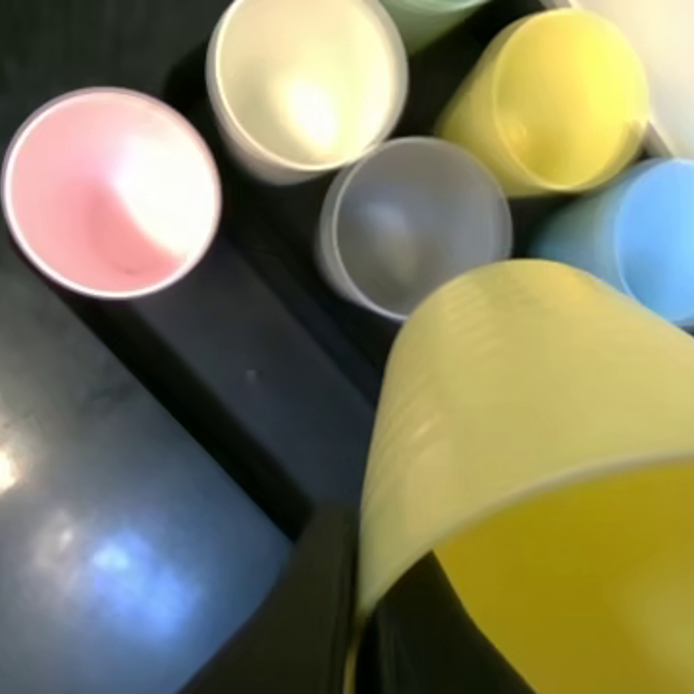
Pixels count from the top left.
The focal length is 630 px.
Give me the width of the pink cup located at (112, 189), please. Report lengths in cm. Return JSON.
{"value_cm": 7.3}
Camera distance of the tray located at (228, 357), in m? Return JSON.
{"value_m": 0.313}
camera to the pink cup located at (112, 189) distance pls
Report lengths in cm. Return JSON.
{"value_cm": 24.3}
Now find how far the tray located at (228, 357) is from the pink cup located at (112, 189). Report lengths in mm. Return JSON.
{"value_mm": 102}
